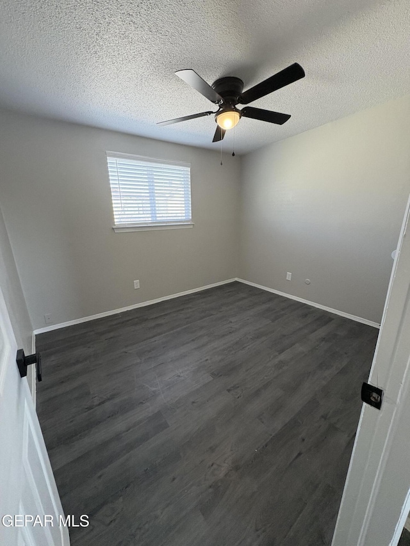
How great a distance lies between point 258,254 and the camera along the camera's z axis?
3.97 m

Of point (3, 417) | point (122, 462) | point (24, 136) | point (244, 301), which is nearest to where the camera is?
point (3, 417)

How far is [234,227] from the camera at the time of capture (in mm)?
4215

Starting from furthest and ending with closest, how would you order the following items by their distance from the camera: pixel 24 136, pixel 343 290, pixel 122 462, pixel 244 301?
pixel 244 301 → pixel 343 290 → pixel 24 136 → pixel 122 462

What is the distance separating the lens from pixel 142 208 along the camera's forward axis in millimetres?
3090

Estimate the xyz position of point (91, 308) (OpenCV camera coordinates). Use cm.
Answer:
(-158, 49, 291)

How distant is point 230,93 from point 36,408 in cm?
292

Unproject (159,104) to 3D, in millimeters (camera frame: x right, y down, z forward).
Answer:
(-451, -1661, 2064)

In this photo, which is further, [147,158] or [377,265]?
[147,158]

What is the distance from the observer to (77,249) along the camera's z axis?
2.70 m

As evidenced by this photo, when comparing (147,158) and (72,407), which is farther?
(147,158)

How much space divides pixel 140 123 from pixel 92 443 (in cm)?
306

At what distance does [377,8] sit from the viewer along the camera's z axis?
45.5 inches

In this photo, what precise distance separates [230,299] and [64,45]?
3189 mm

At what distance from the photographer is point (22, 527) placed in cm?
48

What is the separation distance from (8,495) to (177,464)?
3.49 ft

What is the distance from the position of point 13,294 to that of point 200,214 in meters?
2.75

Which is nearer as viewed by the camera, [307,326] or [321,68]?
[321,68]

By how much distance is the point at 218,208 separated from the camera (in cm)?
388

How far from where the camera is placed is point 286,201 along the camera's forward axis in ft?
11.0

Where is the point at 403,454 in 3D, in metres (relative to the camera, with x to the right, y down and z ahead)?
(0.49, 0.45, 0.52)

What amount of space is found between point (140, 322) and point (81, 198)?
175cm

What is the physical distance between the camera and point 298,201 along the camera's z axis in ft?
10.5
